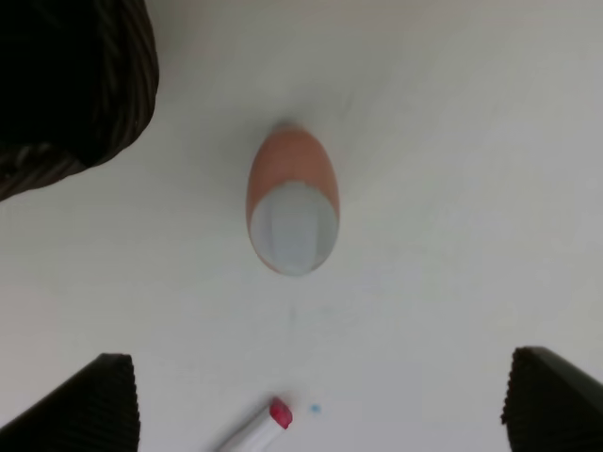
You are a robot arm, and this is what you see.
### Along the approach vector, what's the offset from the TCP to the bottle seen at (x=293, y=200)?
about 5.9 cm

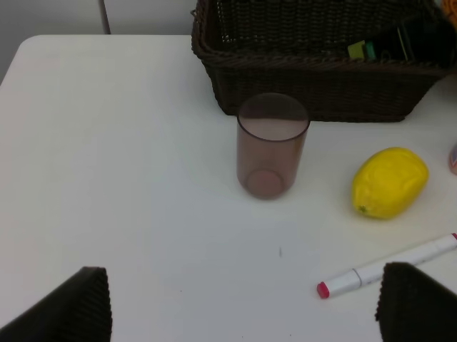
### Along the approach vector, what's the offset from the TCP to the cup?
about 25.8 cm

